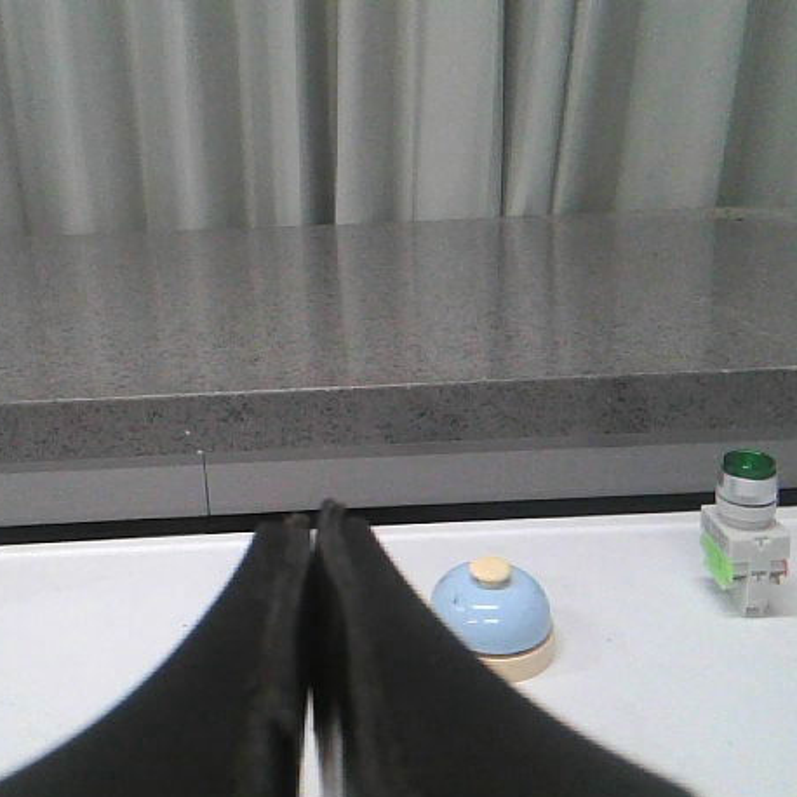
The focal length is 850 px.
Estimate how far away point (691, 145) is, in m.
1.108
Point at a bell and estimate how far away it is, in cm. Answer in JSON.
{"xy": [493, 618], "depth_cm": 40.2}
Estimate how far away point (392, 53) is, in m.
1.062
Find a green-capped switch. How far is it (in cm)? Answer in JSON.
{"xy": [745, 531], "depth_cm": 43.1}
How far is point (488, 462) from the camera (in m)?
0.539
